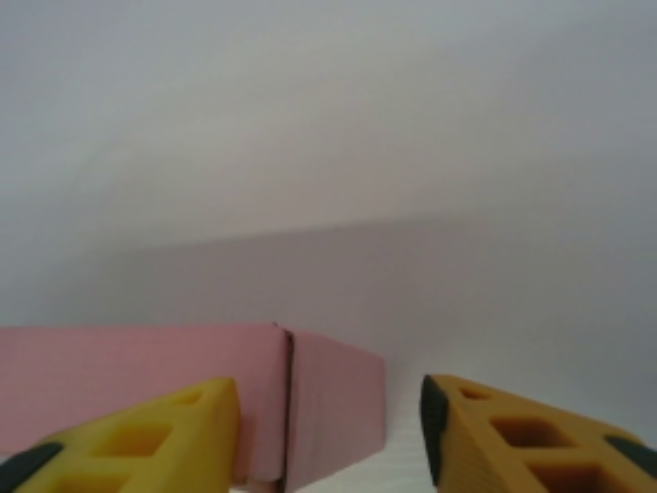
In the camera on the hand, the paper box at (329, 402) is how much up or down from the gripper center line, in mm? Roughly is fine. down 23 mm
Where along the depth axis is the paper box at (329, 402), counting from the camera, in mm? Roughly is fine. 122 mm
